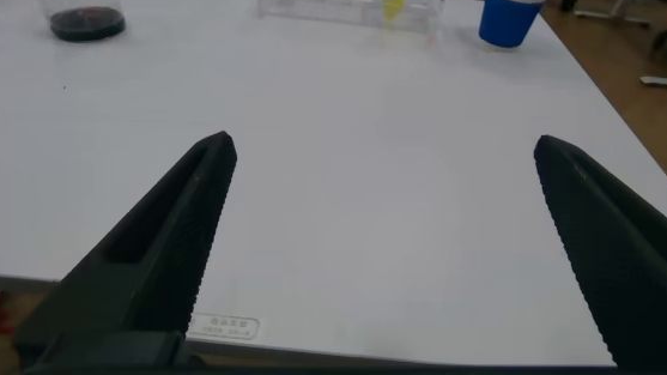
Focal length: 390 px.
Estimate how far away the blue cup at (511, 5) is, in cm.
47.1
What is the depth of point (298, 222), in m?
0.278
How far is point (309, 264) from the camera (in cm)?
25.4
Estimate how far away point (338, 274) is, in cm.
25.1
